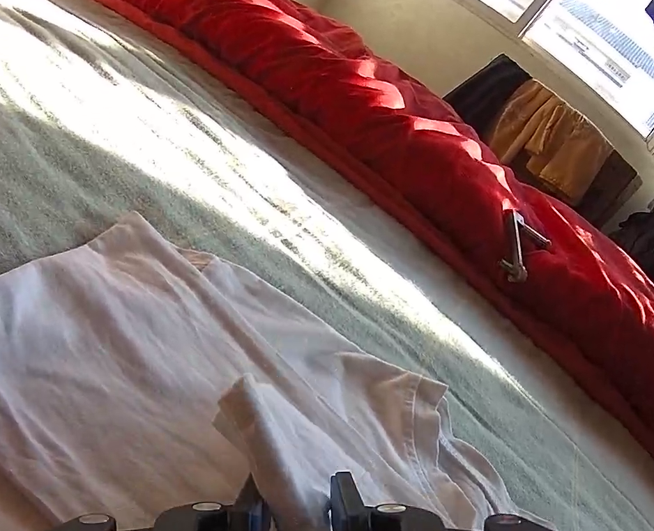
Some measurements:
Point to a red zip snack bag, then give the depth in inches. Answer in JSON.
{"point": null, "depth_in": null}
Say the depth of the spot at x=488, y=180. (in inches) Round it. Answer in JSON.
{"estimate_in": 26}
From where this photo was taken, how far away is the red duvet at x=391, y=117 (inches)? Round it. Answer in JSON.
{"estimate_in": 25}
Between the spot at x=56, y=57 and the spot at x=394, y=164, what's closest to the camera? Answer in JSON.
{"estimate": "spot at x=56, y=57"}
